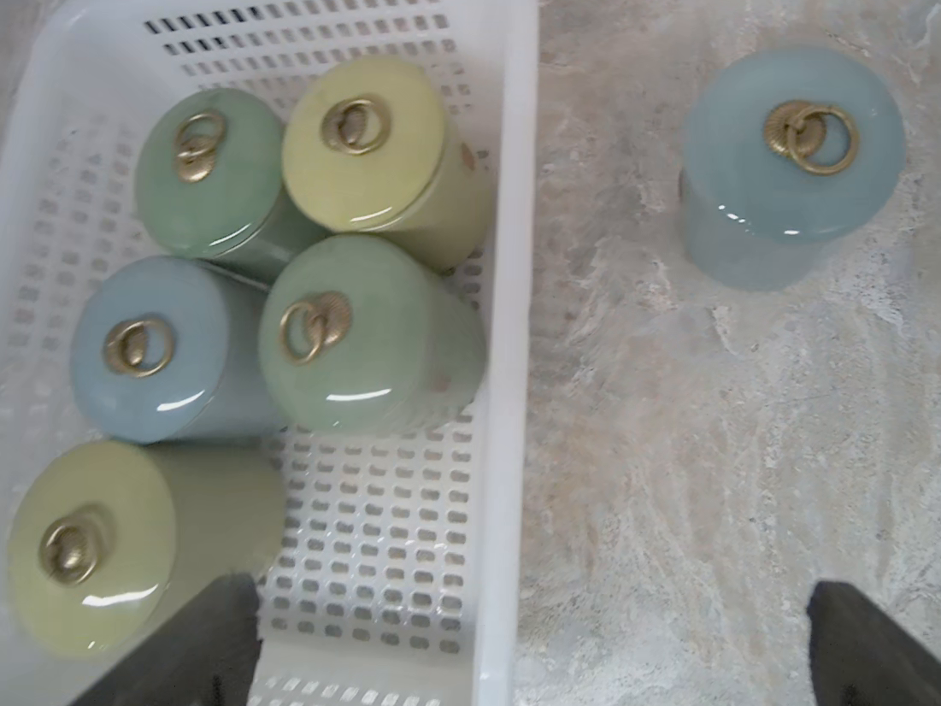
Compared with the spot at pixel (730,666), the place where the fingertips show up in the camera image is higher.
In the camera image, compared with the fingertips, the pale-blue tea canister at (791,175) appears higher.
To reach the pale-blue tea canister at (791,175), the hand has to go right.
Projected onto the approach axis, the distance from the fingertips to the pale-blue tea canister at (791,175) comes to 15 centimetres.
